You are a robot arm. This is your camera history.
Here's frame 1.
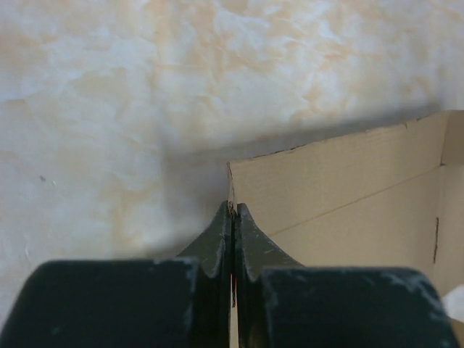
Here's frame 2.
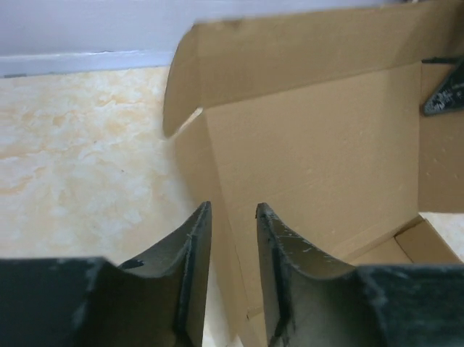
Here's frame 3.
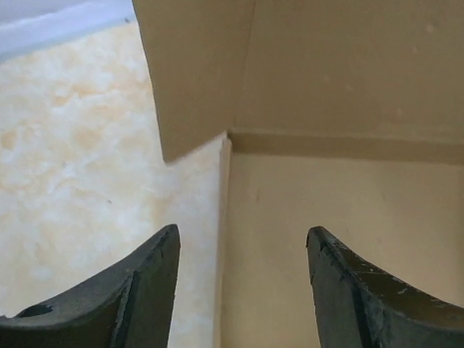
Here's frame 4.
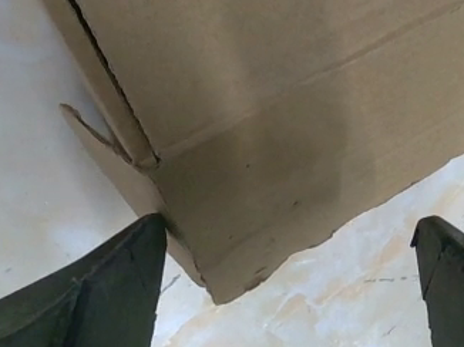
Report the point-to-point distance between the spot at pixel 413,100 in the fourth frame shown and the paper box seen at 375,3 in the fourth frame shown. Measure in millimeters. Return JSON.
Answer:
{"answer_mm": 33}
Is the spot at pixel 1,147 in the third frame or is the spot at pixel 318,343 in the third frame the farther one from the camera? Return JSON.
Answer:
{"answer": "spot at pixel 1,147 in the third frame"}
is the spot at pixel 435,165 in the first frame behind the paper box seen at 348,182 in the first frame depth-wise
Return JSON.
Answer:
{"answer": true}
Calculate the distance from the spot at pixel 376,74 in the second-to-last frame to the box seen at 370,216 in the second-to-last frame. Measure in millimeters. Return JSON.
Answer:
{"answer_mm": 161}
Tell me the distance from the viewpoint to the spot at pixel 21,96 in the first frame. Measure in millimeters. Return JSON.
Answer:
{"answer_mm": 152}
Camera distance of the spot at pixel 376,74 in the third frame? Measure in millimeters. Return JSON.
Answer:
{"answer_mm": 233}
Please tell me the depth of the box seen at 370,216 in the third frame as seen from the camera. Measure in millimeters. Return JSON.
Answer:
{"answer_mm": 353}
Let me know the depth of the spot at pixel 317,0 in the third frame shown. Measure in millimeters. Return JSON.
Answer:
{"answer_mm": 186}
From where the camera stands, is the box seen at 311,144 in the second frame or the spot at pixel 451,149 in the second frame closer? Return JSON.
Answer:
{"answer": "box seen at 311,144 in the second frame"}
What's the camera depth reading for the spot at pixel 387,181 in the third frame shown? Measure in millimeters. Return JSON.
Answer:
{"answer_mm": 360}
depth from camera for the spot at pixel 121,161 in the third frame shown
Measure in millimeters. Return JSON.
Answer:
{"answer_mm": 381}
